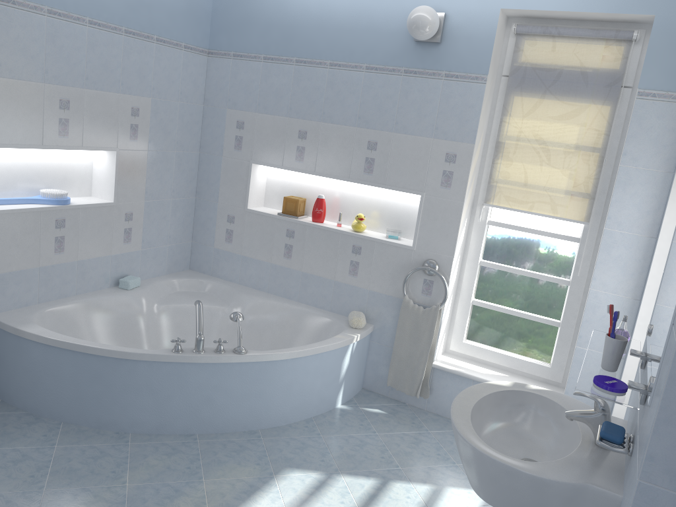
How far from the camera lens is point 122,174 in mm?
3661

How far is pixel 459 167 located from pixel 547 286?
0.87m

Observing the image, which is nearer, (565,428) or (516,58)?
(565,428)

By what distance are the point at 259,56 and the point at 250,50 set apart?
0.27 ft

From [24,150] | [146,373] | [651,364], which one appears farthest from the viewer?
[24,150]

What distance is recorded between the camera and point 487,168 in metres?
3.50

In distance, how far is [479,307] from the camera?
12.0 ft

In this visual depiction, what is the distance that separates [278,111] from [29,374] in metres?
2.16

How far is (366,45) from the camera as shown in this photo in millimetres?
3557

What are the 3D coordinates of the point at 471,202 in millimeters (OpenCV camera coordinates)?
(813, -307, 3561)

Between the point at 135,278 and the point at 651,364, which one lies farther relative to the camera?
the point at 135,278

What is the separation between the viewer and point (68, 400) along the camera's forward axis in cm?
297

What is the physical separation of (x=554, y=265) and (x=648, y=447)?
2.23 m

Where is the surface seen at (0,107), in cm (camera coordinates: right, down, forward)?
(-166, -72, 289)

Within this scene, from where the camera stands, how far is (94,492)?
2.52 metres

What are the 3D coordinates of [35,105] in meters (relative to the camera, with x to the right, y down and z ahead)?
(-1.58, -0.77, 3.05)

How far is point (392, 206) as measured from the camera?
150 inches

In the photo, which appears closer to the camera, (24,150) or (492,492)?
(492,492)

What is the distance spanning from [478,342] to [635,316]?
0.94 m

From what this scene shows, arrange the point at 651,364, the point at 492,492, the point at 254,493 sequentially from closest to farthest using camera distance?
the point at 651,364 → the point at 492,492 → the point at 254,493

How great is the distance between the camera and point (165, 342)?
383cm

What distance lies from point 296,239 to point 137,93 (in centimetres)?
135

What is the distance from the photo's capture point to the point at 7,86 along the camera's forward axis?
2898 millimetres
